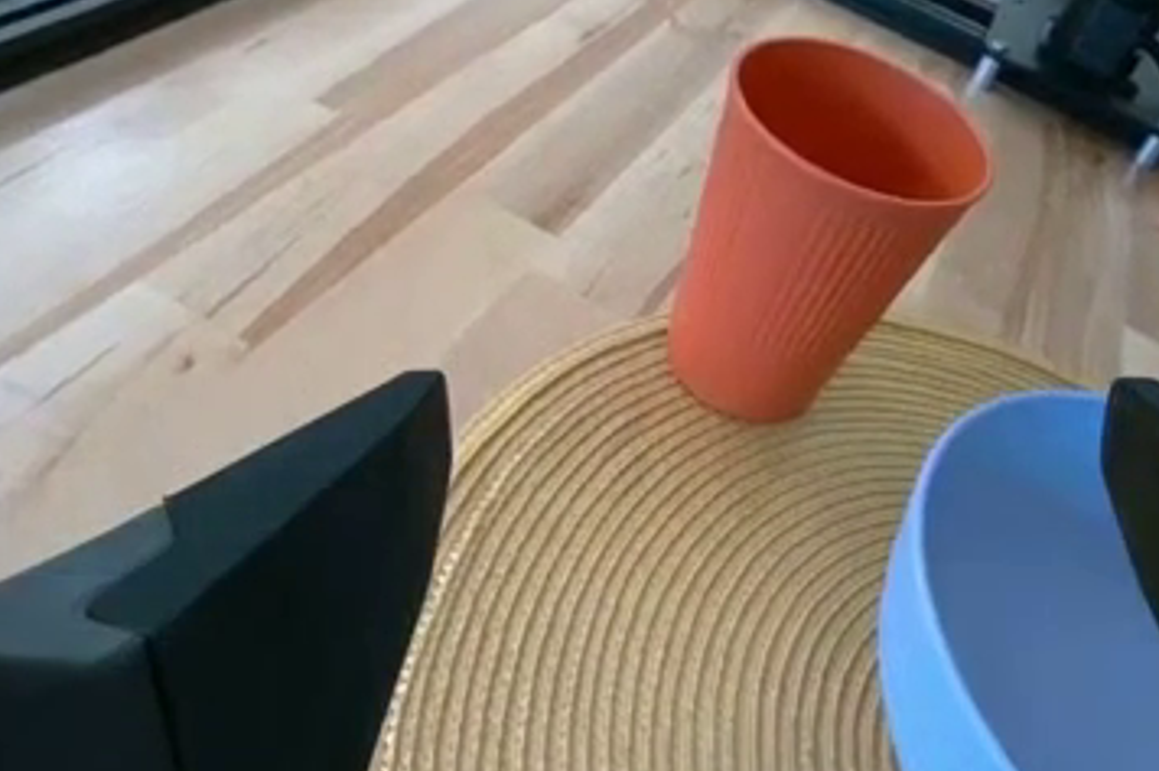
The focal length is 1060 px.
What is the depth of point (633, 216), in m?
0.440
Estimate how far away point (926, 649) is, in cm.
22.3
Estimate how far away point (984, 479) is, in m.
0.291
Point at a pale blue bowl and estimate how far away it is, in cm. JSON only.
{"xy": [1043, 714], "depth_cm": 30.2}
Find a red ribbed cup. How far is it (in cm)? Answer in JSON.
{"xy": [812, 274], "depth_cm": 31.0}
